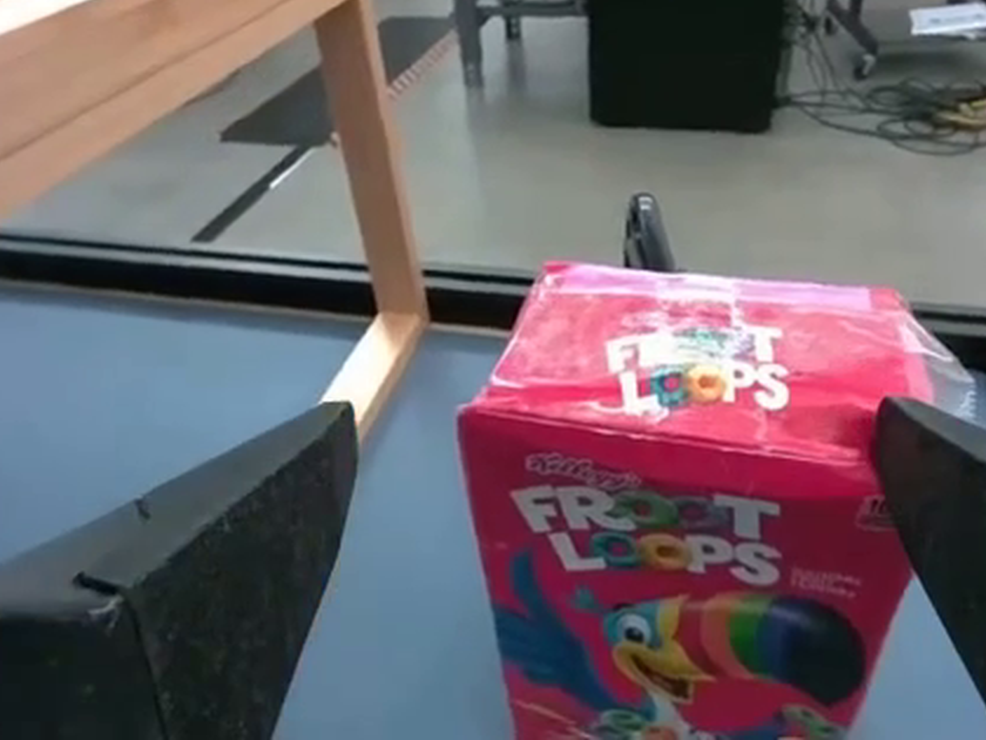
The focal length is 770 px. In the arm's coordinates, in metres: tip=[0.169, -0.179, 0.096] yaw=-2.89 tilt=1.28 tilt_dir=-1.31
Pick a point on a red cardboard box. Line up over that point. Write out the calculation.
Red cardboard box: pixel (696, 492)
Going straight down, the gripper lands at: (633, 468)
Error right in the image ≈ 0.009 m
Error up in the image ≈ -0.002 m
Image right, in the arm's axes = (cos(yaw), sin(yaw)) = (cos(-2.89), sin(-2.89)) = (-0.969, -0.249)
Image up, in the arm's axes = (-sin(yaw), cos(yaw)) = (0.249, -0.969)
Move = error right × image right + error up × image up = 0.009 × (-0.969, -0.249) + (-0.002) × (0.249, -0.969) = (-0.009, 0.000) m
New position = tip + move = (0.169, -0.179) + (-0.009, 0.000) = (0.160, -0.179) m
Length of the move = √((-0.009)² + 0.000²) = 0.009 m
Already lined up (within 0.02 m)? 0.009 < 0.02, so yes
